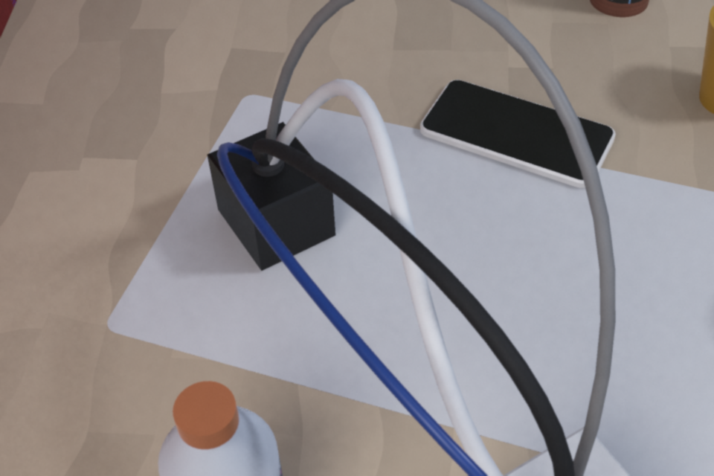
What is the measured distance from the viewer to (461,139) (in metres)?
0.798

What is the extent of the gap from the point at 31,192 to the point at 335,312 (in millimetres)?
405

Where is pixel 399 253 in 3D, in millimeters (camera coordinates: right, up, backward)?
(31, -11, -734)

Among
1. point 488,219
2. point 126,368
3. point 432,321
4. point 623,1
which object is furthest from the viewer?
point 623,1

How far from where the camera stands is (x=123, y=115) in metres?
0.840

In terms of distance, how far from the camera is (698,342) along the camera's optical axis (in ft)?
2.218

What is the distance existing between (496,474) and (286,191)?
10.82 inches

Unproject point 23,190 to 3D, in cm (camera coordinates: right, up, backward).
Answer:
(-26.4, 3.7, -78.7)

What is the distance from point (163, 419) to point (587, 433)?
290mm

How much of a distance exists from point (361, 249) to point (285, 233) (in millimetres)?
63

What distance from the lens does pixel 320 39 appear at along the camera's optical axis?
900 mm

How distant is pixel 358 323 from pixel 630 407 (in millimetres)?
190

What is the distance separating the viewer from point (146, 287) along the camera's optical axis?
28.35 inches

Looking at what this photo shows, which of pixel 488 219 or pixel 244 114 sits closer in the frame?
pixel 488 219

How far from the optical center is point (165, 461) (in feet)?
1.631

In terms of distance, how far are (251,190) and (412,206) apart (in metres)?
0.137

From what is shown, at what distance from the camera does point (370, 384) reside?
26.05 inches

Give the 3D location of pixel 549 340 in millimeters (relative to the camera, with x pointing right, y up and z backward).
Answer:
(132, -70, -681)

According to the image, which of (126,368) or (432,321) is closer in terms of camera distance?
(432,321)

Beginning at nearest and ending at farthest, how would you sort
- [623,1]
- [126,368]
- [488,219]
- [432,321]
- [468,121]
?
[432,321], [126,368], [488,219], [468,121], [623,1]

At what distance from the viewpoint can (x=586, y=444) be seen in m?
0.491

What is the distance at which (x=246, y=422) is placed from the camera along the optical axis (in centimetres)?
49.5

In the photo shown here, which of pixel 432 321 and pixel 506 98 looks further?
pixel 506 98
